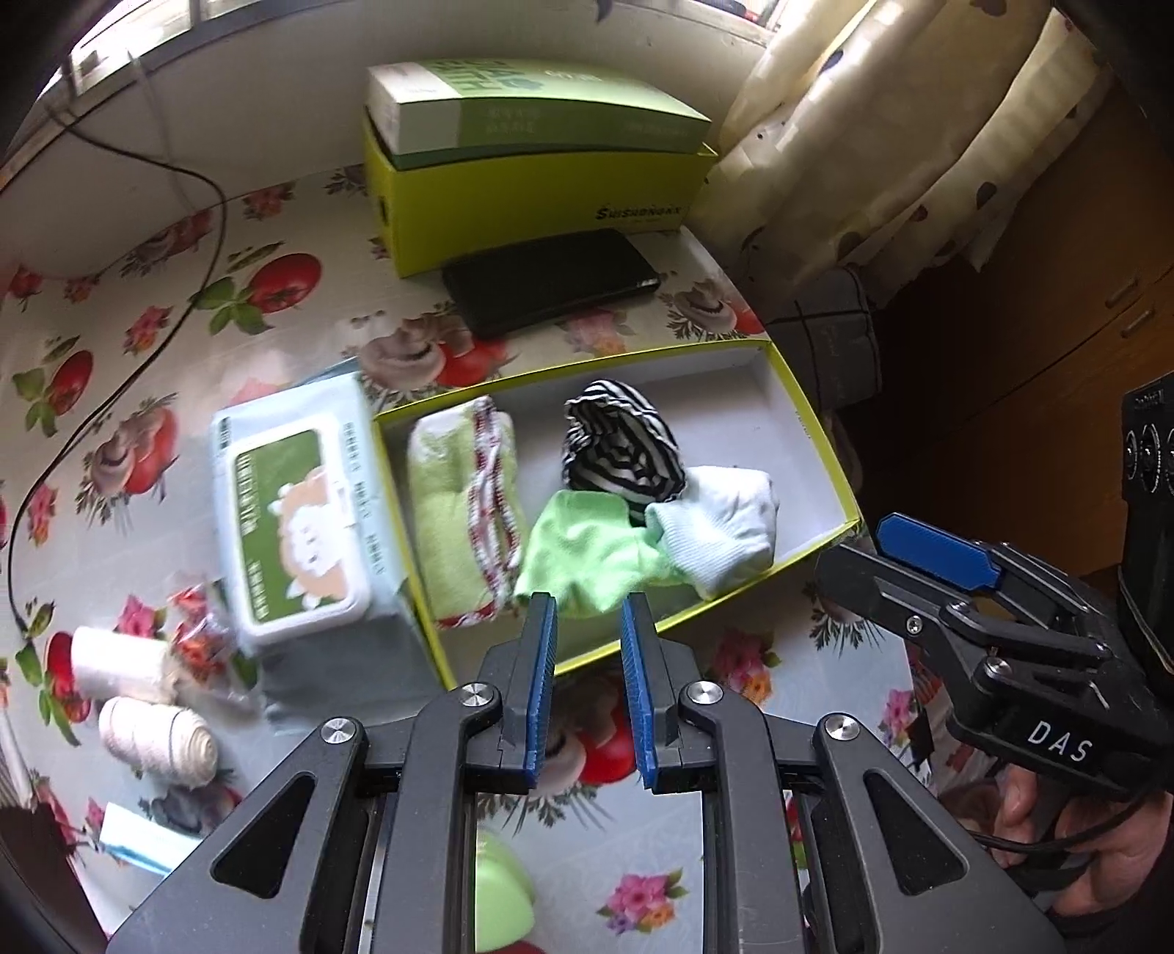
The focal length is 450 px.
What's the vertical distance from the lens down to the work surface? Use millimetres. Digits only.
246

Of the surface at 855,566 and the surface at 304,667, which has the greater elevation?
surface at 855,566

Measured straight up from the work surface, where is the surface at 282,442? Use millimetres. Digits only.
64

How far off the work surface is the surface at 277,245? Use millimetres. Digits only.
0

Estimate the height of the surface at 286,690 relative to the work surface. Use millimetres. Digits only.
38

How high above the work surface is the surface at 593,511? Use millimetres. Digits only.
20

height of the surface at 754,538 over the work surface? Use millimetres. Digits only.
50

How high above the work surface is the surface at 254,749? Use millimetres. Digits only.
0

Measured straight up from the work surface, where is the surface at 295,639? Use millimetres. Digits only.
62

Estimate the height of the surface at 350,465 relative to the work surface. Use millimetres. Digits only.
62

